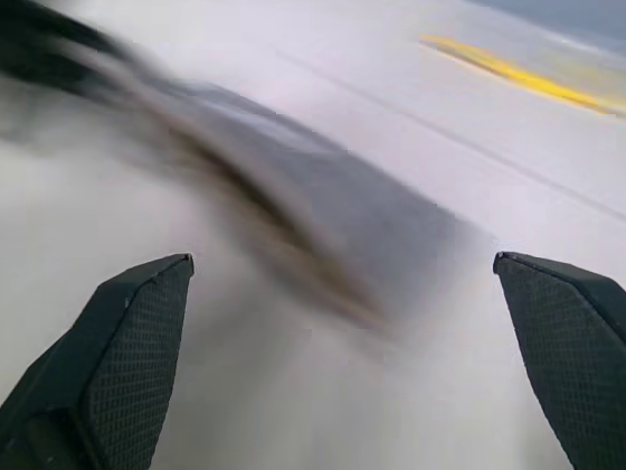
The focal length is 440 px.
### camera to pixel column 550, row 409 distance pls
The z-distance from the camera to pixel column 550, row 409 is 8.1 centimeters.

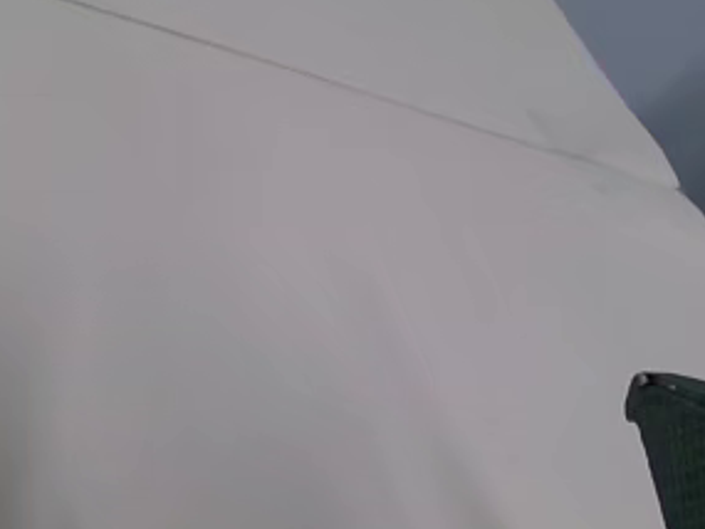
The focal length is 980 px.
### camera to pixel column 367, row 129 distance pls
The z-distance from the camera to pixel column 367, row 129 is 31.2 centimeters.

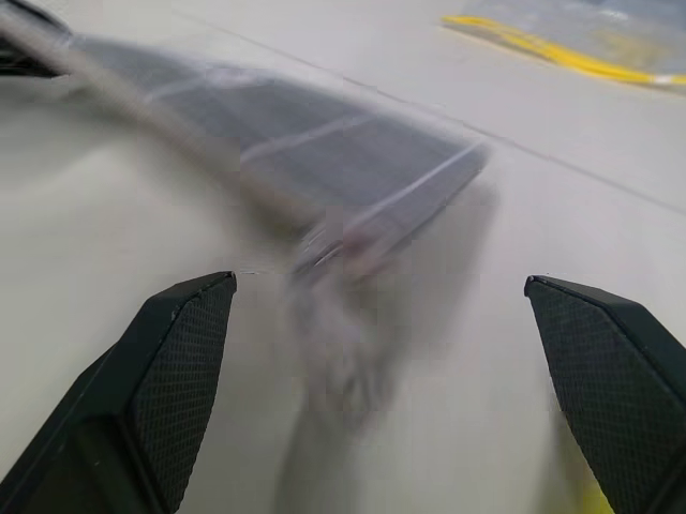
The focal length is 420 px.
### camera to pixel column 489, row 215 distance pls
The z-distance from the camera to pixel column 489, row 215 is 19.7 centimeters.

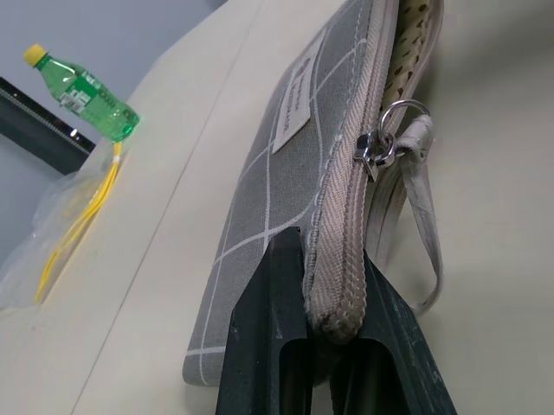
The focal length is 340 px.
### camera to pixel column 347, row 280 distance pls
The z-distance from the camera to pixel column 347, row 280 is 6.2 centimeters.

